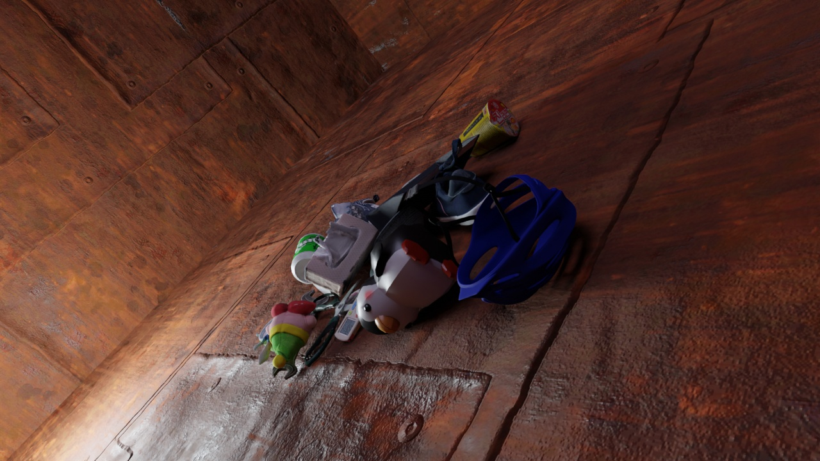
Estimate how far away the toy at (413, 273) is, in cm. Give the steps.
Edges: (359, 322), (444, 242)
Actual span ≈ 18.9 cm
Span in the image = sqrt((444 - 359)^2 + (322 - 242)^2) = 117 px
Focal length ≈ 590 px
Depth = focal length * actual span / span in the image = 590 * 18.9 / 117 = 95.3 cm
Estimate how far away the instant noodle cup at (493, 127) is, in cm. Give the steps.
Edges: (462, 141), (508, 108)
Actual span ≈ 12.9 cm
Span in the image = sqrt((508 - 462)^2 + (141 - 108)^2) = 57 px
Depth = focal length * actual span / span in the image = 590 * 12.9 / 57 = 133.5 cm
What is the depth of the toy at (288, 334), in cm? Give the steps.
Edges: (300, 300), (277, 369)
Actual span ≈ 14.3 cm
Span in the image = sqrt((300 - 277)^2 + (369 - 300)^2) = 73 px
Depth = focal length * actual span / span in the image = 590 * 14.3 / 73 = 115.6 cm
